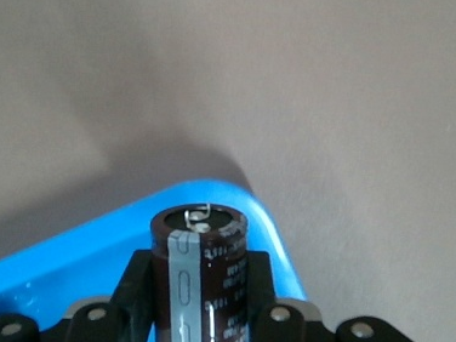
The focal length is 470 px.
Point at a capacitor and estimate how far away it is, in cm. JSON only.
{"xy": [199, 239], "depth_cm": 13.0}
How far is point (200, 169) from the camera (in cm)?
24.4
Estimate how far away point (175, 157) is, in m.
0.241
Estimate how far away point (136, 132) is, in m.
0.238
